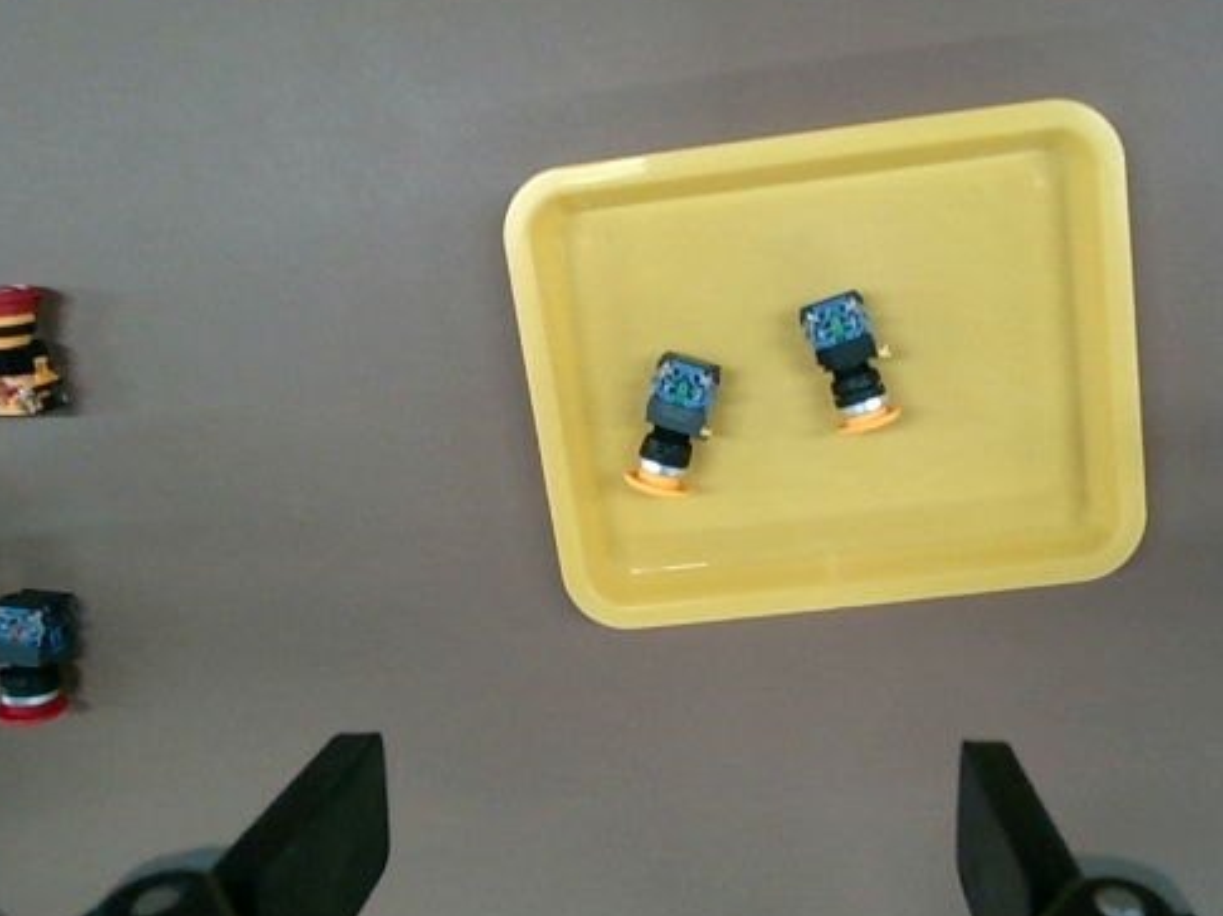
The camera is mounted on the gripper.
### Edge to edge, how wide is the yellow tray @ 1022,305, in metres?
~0.333 m

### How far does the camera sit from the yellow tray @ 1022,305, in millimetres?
~549 mm

